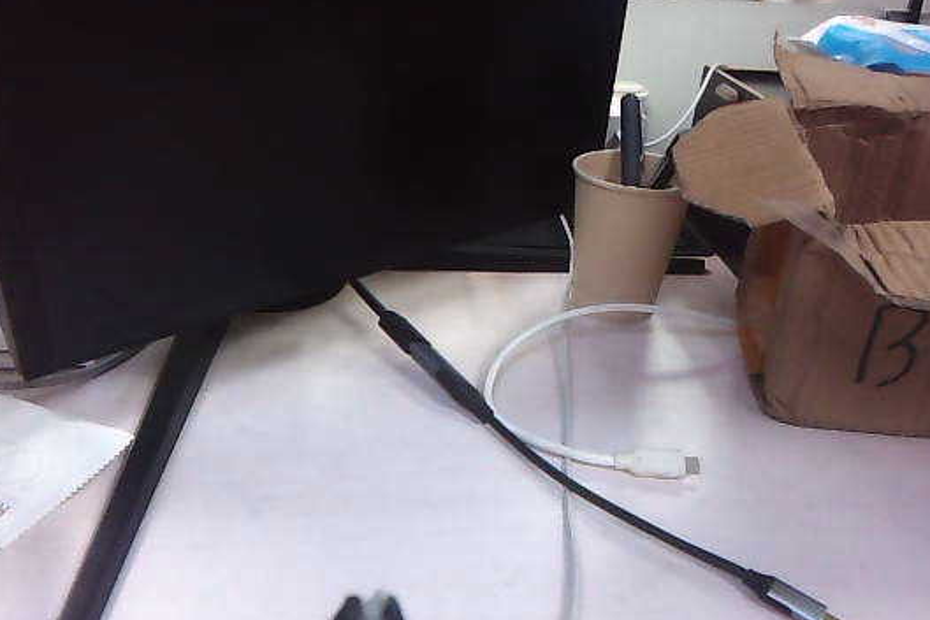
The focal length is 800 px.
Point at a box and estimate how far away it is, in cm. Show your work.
Location: (865, 183)
Opposite edges: (837, 64), (837, 427)
Apparent size = 427 − 64 = 363 px
Actual size ≈ 19.2 cm
Distance = focal length × actual size / apparent size = 800 × 19.2 / 363 = 42.3 cm
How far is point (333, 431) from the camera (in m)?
0.384
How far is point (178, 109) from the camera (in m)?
0.319
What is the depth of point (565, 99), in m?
0.474
